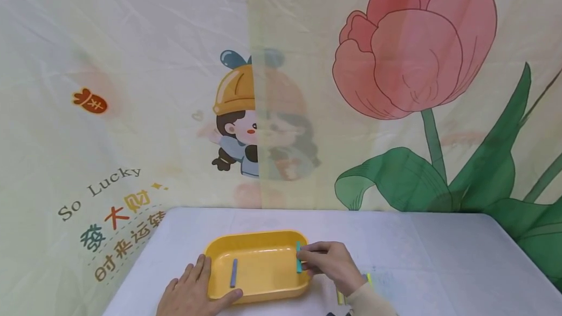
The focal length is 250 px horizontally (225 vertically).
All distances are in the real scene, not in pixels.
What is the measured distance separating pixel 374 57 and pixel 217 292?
635 millimetres

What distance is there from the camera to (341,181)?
694 mm

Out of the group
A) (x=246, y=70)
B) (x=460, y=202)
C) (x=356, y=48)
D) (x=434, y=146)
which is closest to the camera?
(x=356, y=48)

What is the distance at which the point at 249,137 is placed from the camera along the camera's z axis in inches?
24.85

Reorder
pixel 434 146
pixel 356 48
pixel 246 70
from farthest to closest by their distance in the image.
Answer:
pixel 434 146 > pixel 246 70 > pixel 356 48

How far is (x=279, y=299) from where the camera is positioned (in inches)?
21.25

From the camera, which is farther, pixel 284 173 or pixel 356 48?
pixel 284 173

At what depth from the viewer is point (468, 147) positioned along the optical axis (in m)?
0.59

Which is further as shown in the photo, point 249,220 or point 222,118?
point 249,220

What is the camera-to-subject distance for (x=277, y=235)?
61.5 cm

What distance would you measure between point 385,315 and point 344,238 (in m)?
0.32

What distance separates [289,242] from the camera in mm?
610

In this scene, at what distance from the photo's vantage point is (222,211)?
0.80 meters

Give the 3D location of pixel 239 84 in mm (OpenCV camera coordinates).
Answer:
(-88, -176, 548)

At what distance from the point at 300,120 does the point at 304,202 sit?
1.033ft

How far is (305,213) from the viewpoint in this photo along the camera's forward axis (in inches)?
30.77

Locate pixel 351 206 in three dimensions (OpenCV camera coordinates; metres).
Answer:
(0.214, 0.164, 0.762)

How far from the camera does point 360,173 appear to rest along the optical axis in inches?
26.38

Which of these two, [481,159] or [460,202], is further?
[460,202]

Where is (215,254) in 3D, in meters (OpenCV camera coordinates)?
(-0.156, 0.259, 0.619)

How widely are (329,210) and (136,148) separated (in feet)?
1.86

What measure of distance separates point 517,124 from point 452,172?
0.18 metres

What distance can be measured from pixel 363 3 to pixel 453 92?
269 mm
